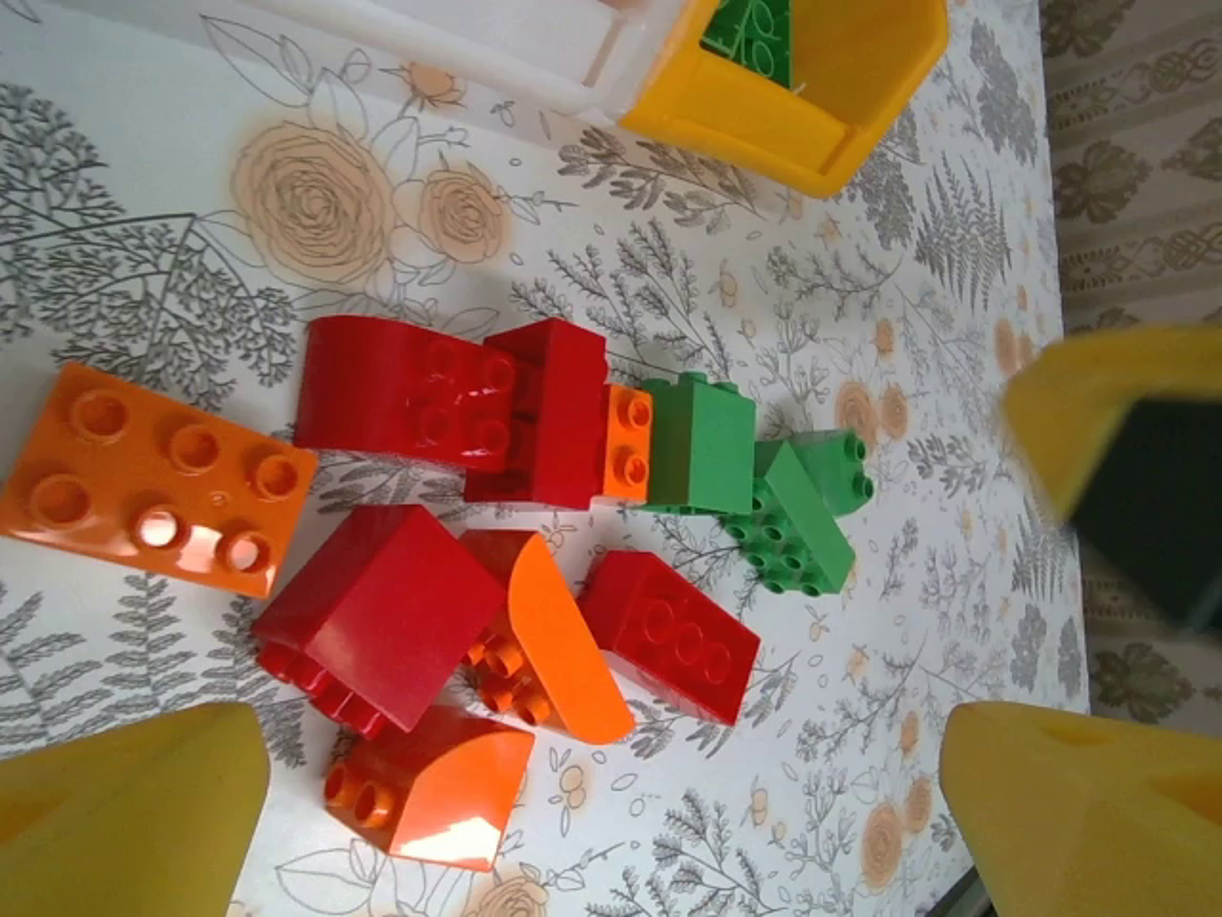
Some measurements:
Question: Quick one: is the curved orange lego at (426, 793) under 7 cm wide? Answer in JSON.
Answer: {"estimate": true}

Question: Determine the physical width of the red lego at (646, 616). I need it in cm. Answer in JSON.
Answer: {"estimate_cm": 3.4}

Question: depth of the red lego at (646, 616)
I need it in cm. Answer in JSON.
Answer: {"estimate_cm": 21.9}

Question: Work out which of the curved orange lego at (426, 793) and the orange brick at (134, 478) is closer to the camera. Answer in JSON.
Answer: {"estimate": "orange brick"}

